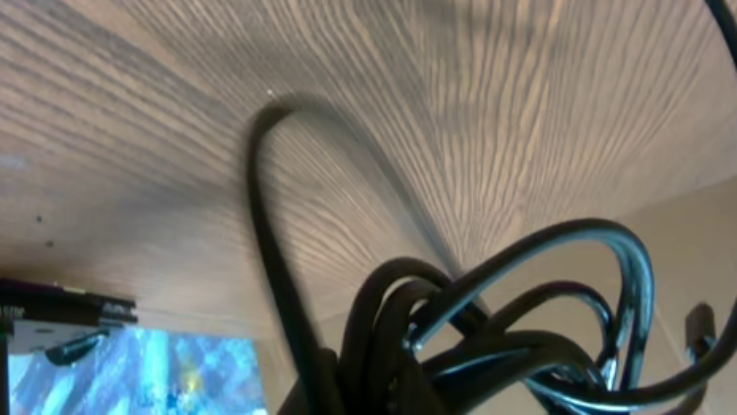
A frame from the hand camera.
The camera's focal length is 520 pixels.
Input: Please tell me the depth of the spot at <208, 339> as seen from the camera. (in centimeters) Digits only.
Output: 85.2
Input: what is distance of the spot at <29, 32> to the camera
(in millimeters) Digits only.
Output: 168
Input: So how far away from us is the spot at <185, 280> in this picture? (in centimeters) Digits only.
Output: 44.7
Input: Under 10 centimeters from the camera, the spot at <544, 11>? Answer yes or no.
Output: no
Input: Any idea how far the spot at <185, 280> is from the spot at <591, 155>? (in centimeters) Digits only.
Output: 37.5
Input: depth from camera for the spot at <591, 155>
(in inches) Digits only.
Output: 18.1
